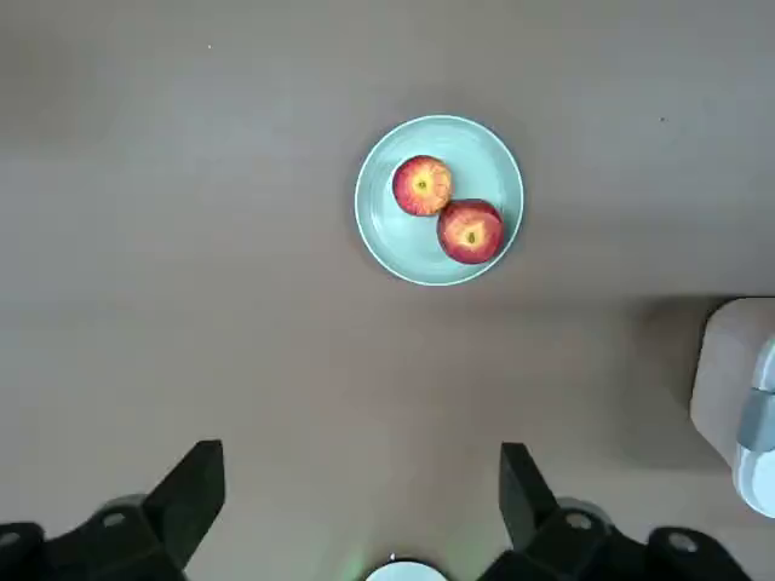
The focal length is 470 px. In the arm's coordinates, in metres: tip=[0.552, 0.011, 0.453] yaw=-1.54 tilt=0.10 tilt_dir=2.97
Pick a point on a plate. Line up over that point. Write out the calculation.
Plate: pixel (384, 248)
Where the gripper would land: (396, 257)
Error right in the picture ≈ -0.015 m
Error up in the picture ≈ 0.011 m
Picture right, in the arm's axes = (cos(yaw), sin(yaw)) = (cos(-1.54), sin(-1.54)) = (0.031, -1.000)
Picture up, in the arm's axes = (-sin(yaw), cos(yaw)) = (1.000, 0.031)
Move = error right × picture right + error up × picture up = -0.015 × (0.031, -1.000) + 0.011 × (1.000, 0.031) = (0.011, 0.015) m
Target = tip + move = (0.552, 0.011) + (0.011, 0.015) = (0.563, 0.026) m
Distance to move = √(0.011² + 0.015²) = 0.019 m
Lined up to begin with (within 0.02 m)? 0.019 < 0.02, so yes
